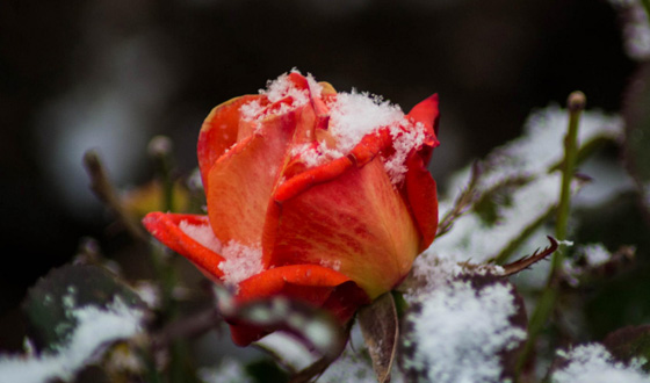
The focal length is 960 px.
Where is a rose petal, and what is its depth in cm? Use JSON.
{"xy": [420, 173], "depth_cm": 20.4}
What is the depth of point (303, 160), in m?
0.193
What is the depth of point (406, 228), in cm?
21.0
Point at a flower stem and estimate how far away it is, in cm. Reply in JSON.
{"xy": [558, 229], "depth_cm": 22.7}
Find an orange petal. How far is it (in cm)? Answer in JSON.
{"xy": [344, 226], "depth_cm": 20.0}
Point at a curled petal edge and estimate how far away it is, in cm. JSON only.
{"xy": [301, 290], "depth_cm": 19.7}
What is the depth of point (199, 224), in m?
0.218
